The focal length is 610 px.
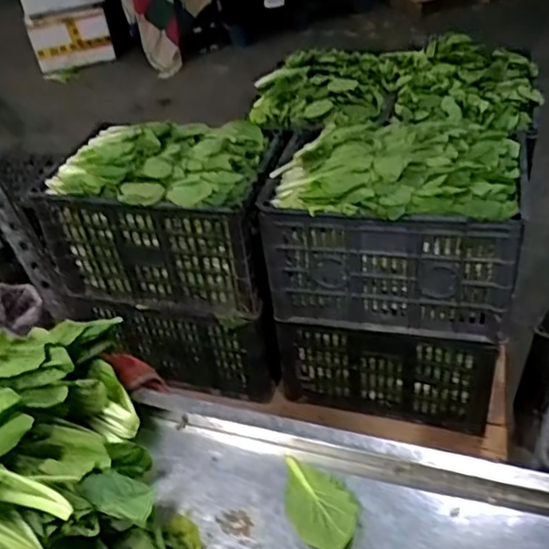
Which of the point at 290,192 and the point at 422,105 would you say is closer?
the point at 290,192

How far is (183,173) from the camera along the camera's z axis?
1228 millimetres

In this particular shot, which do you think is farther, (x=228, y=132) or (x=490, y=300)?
(x=228, y=132)

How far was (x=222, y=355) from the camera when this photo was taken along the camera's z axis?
1443 millimetres

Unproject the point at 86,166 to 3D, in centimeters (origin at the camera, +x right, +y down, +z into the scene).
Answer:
(-39.0, -22.4, 127.5)

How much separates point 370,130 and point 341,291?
34.6cm

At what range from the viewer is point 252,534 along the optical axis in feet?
1.817

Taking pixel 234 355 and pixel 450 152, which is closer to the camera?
pixel 450 152

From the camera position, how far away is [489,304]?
1149 mm

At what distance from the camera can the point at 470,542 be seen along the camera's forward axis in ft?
1.736

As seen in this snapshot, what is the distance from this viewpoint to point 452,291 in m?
1.160

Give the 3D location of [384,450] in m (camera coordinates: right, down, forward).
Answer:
(0.105, 0.168, 0.584)

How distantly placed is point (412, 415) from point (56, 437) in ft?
3.309

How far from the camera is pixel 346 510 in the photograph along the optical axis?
22.02 inches

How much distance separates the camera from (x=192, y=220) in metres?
1.206

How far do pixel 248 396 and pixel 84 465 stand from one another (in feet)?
3.294

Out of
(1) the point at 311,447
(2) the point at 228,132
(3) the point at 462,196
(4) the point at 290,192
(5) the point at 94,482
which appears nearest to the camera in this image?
(5) the point at 94,482

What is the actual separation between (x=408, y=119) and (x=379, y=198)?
37.0 centimetres

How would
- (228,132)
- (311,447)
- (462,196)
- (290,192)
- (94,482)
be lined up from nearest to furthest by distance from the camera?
(94,482) < (311,447) < (462,196) < (290,192) < (228,132)

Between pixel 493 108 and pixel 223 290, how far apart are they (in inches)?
27.74

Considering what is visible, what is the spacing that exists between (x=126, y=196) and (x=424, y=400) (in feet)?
2.574

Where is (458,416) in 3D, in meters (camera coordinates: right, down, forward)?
(0.414, 0.319, 1.370)

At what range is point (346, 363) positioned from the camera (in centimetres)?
137.9
